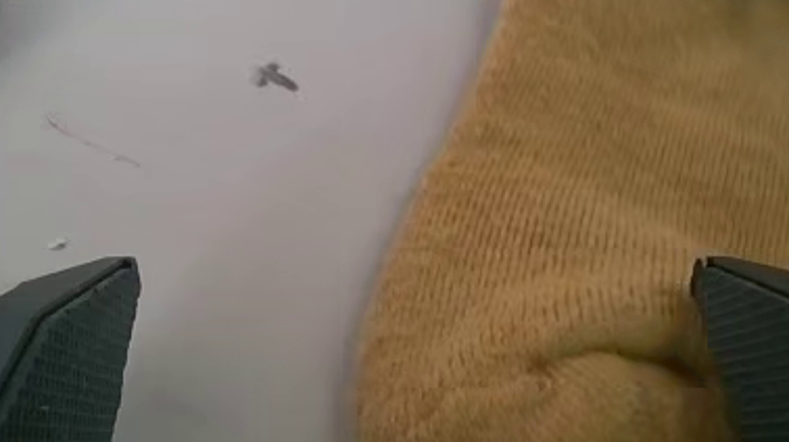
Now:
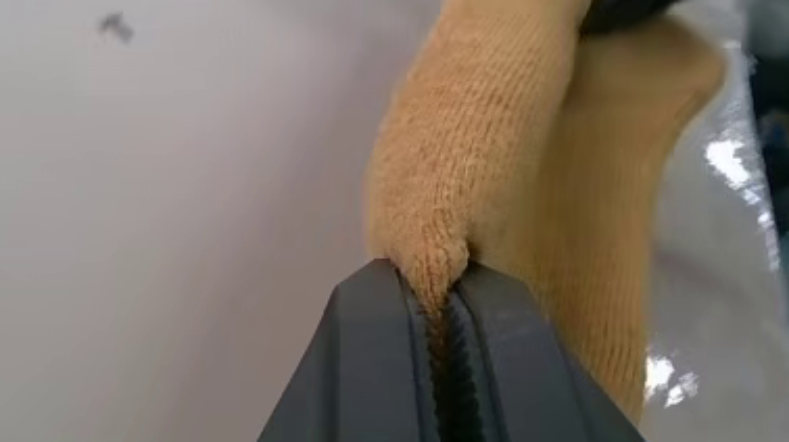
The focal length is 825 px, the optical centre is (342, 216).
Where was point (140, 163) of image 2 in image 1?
[350, 250]
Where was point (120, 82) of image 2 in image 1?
[299, 148]
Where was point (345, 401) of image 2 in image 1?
on the gripper
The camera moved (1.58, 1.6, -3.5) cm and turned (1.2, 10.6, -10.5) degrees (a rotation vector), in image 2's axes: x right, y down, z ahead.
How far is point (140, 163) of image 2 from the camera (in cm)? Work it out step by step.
In image 1: (350, 250)
Lens distortion: small
Corrected for the turn = (350, 250) rotated by (-1.2, -10.6, 10.5) degrees = (189, 255)
Disparity in y = 255 − 163 = 92 px
Pixels from centre = 255 − 216 = 39 px
Depth = (focal length × move down − pixels from centre × move ahead) / disparity = (825 × 1.6 − 39 × (-3.5)) / 92 = (1320 − (-136.5)) / 92 = 1456.5 / 92 = 15.8 cm
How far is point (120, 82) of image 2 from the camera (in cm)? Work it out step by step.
In image 1: (299, 148)
Lens distortion: small
Corrected for the turn = (299, 148) rotated by (-1.2, -10.6, 10.5) degrees = (156, 143)
Disparity in y = 143 − 82 = 61 px
Pixels from centre = 143 − 216 = -73 px
Depth = (focal length × move down − pixels from centre × move ahead) / disparity = (825 × 1.6 − (-73) × (-3.5)) / 61 = (1320 − 255.5) / 61 = 1064.5 / 61 = 17.5 cm
